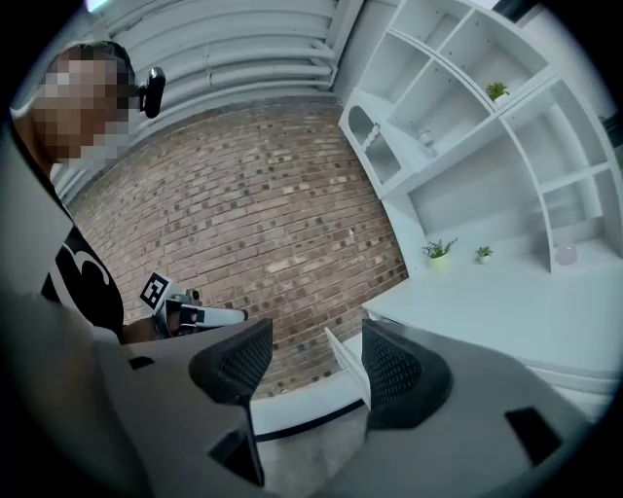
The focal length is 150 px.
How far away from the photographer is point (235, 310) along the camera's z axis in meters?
0.205

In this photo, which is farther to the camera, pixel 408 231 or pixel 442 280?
pixel 408 231

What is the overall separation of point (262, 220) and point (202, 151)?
694mm

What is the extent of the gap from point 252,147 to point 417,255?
1.270 metres

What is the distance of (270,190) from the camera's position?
0.818 metres

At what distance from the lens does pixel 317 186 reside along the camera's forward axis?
88.6cm

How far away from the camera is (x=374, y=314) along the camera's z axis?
2.259 feet

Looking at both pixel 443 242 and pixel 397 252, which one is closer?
pixel 443 242

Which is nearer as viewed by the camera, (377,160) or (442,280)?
(442,280)

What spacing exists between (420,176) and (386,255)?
517 millimetres

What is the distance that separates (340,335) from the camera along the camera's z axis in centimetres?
77.4

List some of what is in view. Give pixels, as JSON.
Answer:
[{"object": "drawer", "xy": [346, 365]}]

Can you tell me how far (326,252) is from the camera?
0.831 meters

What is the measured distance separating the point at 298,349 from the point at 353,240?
27.85 inches

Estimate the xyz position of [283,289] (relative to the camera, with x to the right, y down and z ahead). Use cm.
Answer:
(-15.0, 21.5, 75.3)

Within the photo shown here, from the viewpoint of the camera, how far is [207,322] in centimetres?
17.9

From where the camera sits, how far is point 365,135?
29.78 inches

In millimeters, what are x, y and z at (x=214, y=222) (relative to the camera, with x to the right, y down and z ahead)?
(-542, -147, 726)
